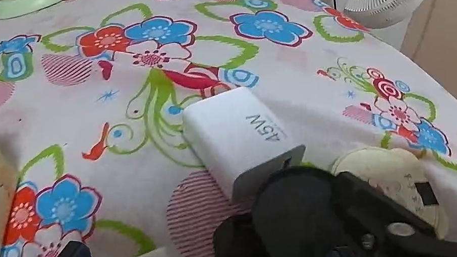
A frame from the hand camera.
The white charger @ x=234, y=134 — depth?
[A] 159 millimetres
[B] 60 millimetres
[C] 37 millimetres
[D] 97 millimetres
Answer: [A]
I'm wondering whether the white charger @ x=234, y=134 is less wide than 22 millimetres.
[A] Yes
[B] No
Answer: [B]
